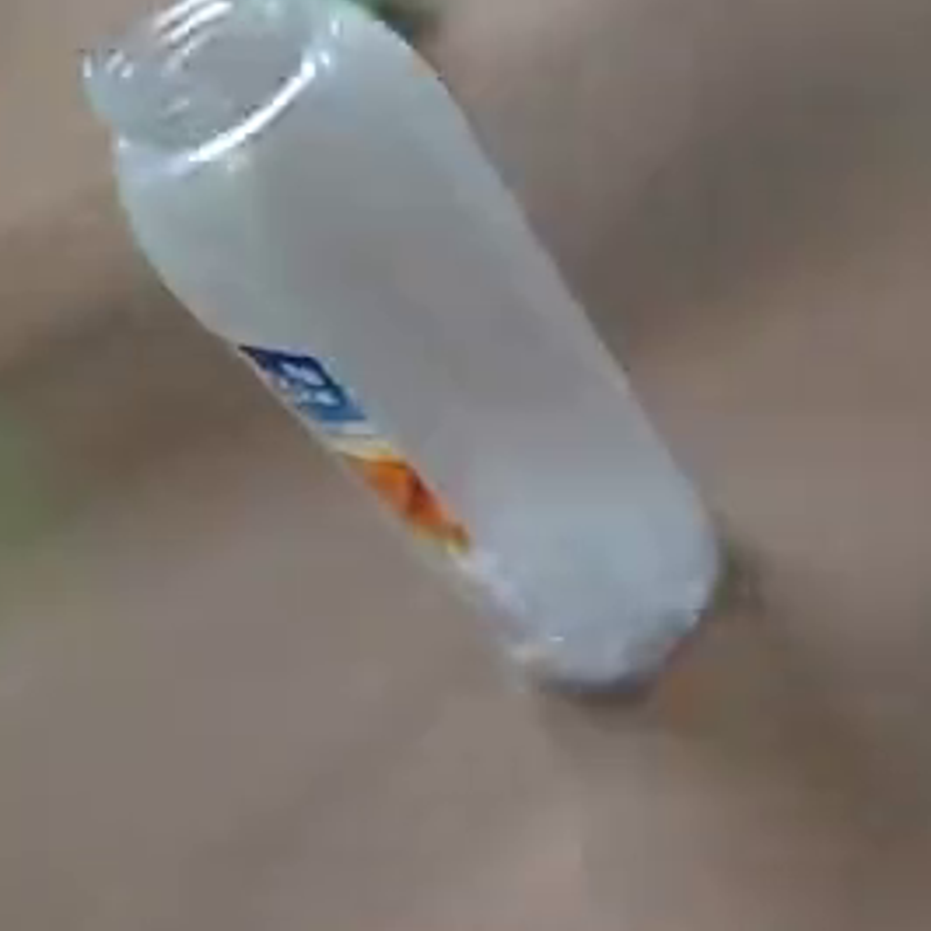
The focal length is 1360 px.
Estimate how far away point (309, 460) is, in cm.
60.4
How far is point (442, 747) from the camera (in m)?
0.479
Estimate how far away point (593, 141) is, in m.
0.650
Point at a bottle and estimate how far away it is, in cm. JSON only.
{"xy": [313, 197], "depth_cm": 32.7}
